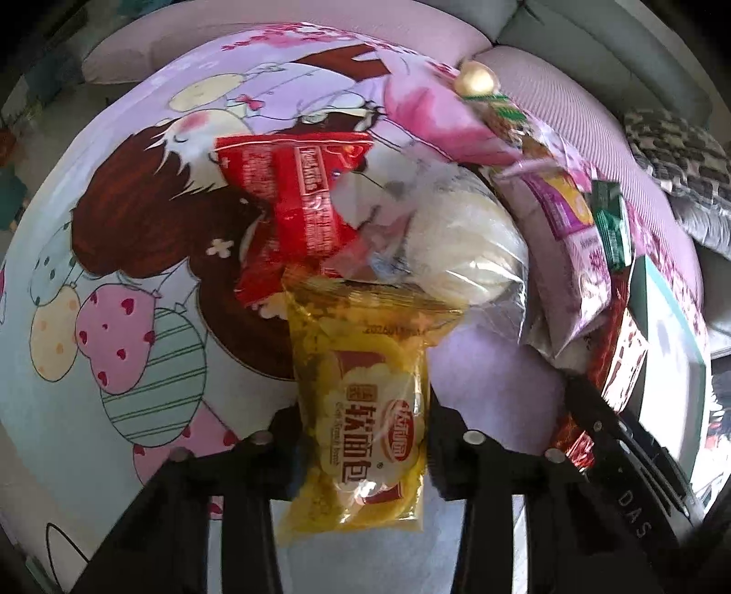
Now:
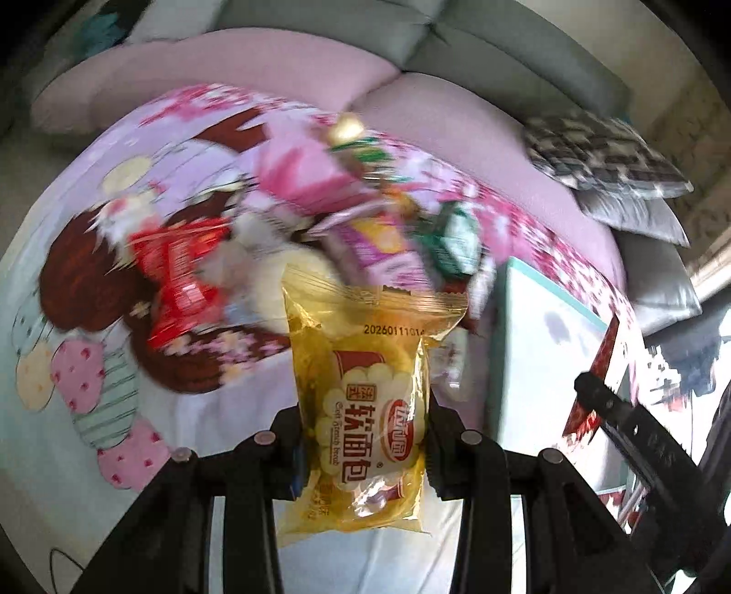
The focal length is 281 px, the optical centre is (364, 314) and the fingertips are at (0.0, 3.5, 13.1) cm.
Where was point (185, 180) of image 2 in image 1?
[289, 99]
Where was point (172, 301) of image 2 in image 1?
[287, 232]
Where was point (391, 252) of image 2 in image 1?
[585, 222]
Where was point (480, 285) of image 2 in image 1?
[629, 281]
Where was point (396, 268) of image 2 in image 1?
[590, 243]
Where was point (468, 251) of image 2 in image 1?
[628, 240]
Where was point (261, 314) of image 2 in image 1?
[426, 271]
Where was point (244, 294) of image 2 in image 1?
[402, 239]
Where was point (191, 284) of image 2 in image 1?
[324, 208]
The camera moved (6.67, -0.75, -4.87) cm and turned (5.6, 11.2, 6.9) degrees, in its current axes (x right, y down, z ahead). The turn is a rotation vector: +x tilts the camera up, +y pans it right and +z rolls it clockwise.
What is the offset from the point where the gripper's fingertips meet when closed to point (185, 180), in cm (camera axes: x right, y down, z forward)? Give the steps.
Same point in image 1: (289, 99)
Lens distortion: too large to triangulate
Estimated depth ≈ 20.7 cm
Right of the camera ≈ -17.2 cm
Down from the camera ≈ -12.9 cm
Offset = (right, down, depth) − fingertips = (-17.2, -12.9, 20.7) − (0.0, 3.5, 13.1) = (-17.2, -16.4, 7.6) cm
Would closing now pinch that exact spot? no
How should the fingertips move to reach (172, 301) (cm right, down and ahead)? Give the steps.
Same point in image 1: (287, 232)
Lens distortion: too large to triangulate
Estimated depth ≈ 14.2 cm
Right of the camera ≈ -11.7 cm
Down from the camera ≈ -0.8 cm
Offset = (right, down, depth) − fingertips = (-11.7, -0.8, 14.2) − (0.0, 3.5, 13.1) = (-11.7, -4.3, 1.1) cm
Would closing now pinch that exact spot? no
